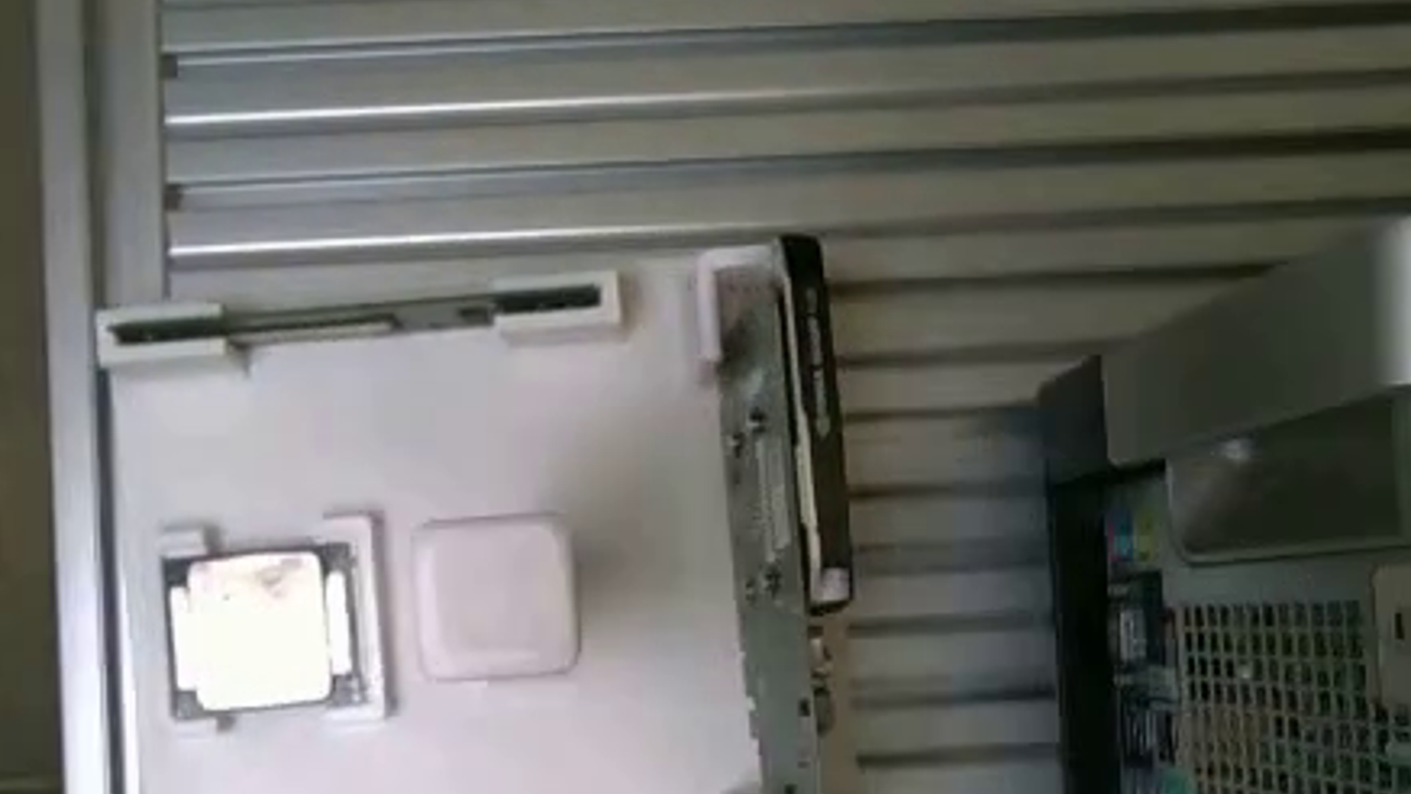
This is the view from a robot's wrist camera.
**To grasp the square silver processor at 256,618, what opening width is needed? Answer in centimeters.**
5.1

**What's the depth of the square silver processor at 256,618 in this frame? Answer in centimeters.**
35.2

